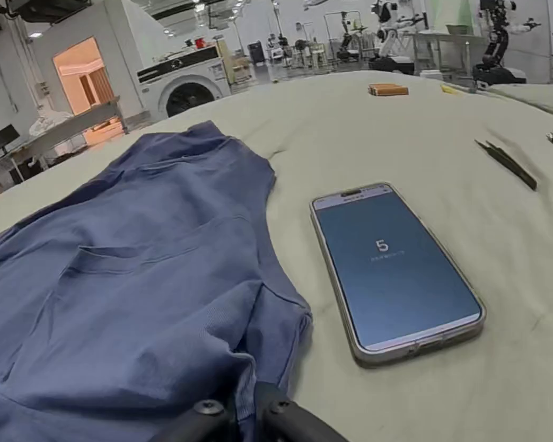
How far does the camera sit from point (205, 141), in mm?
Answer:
446
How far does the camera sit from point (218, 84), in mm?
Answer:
1991
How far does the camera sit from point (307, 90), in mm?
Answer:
813
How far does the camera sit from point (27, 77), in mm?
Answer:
4593
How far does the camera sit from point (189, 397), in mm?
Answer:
98
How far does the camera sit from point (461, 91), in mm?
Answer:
607
